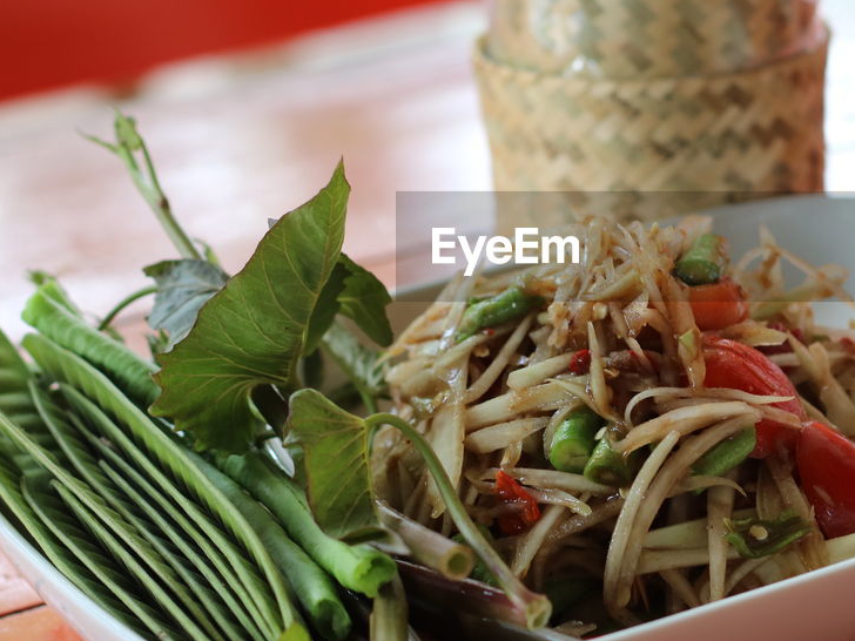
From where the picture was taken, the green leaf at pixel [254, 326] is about 59 centimetres away.
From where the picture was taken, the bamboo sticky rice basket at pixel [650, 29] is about 73 centimetres away.
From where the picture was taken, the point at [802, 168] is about 75 centimetres away.
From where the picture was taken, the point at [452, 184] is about 90 centimetres away.
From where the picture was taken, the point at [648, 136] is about 73 centimetres away.
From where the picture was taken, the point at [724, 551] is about 57 centimetres away.
